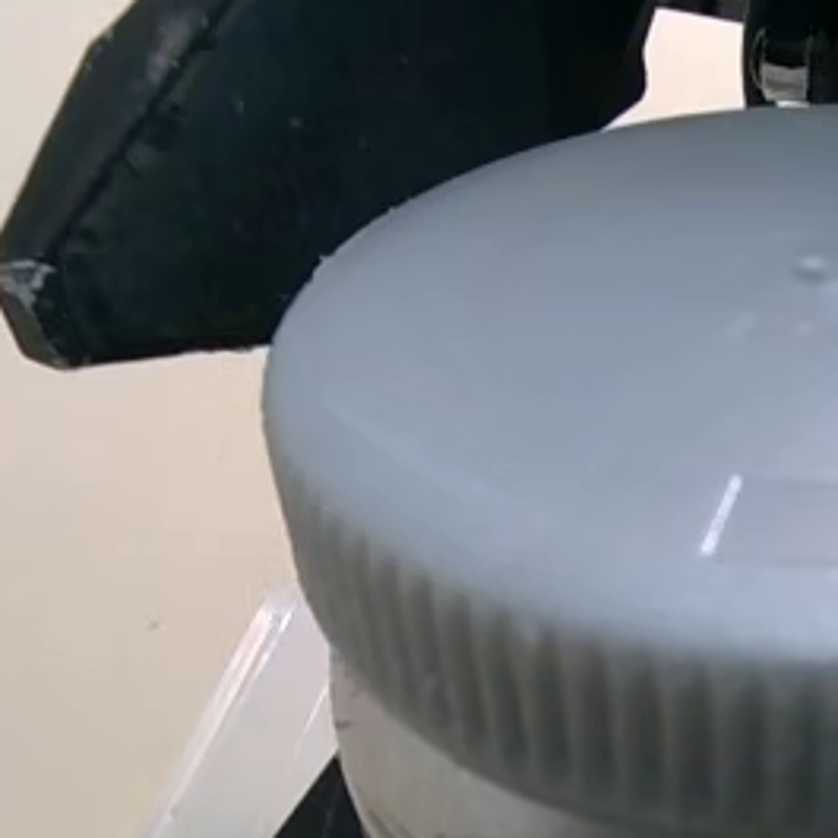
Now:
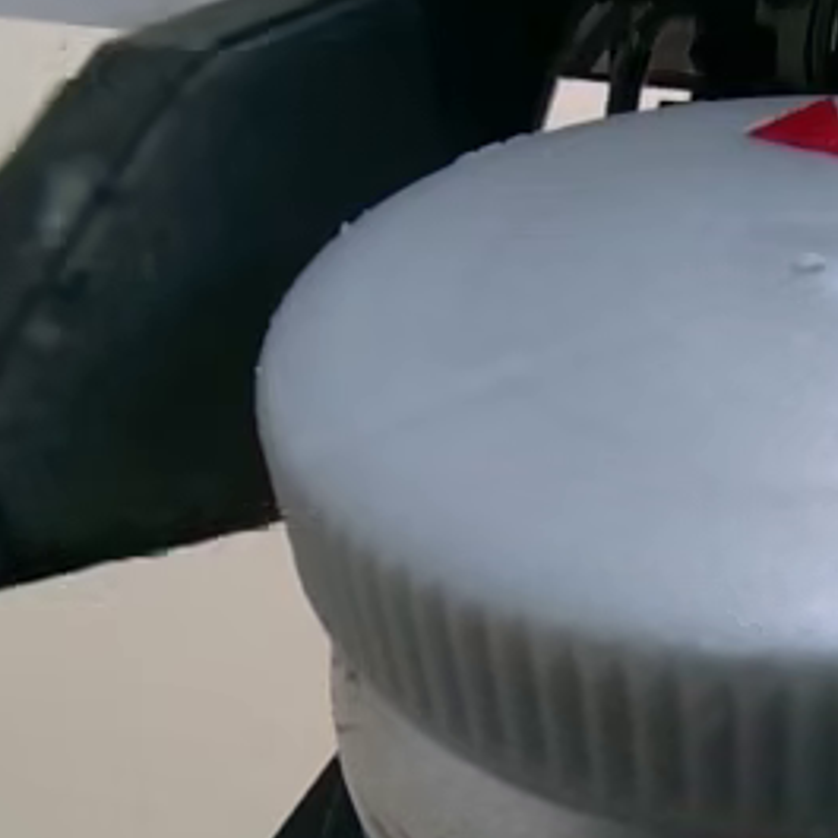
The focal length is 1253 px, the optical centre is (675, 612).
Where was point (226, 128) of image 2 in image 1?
moved
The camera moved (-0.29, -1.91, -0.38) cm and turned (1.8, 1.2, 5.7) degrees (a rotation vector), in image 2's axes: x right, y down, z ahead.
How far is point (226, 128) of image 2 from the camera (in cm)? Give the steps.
Match in image 1: it moved, so can't triangulate
Depth by eye ≈ 8.1 cm
